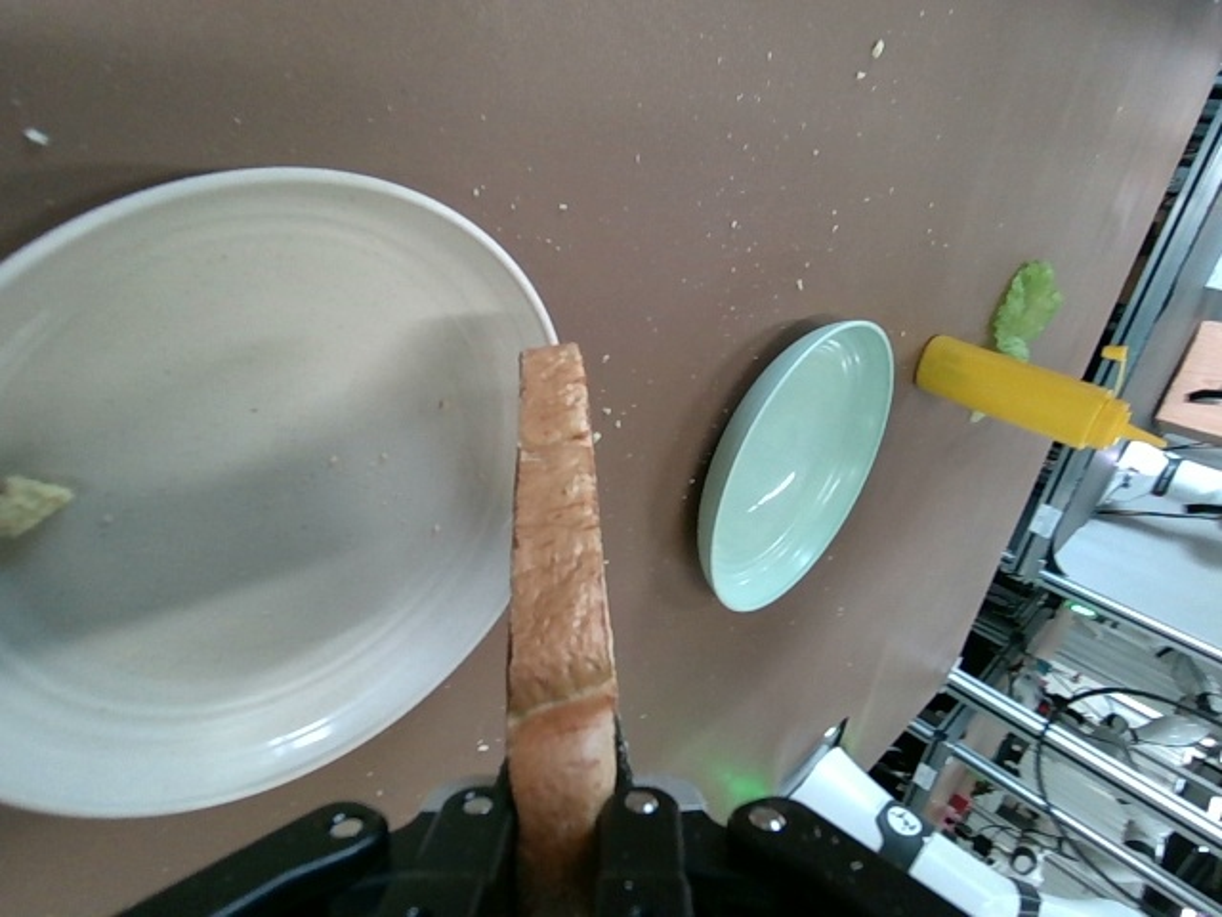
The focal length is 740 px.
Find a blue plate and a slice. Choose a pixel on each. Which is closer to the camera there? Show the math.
Blue plate: pixel (795, 453), depth ≈ 50.3 cm
Slice: pixel (562, 663), depth ≈ 12.8 cm
Comparison: 12.8 < 50.3
Closer: slice
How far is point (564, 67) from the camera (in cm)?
25.5
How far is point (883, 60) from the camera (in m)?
0.399
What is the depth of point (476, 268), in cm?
24.4
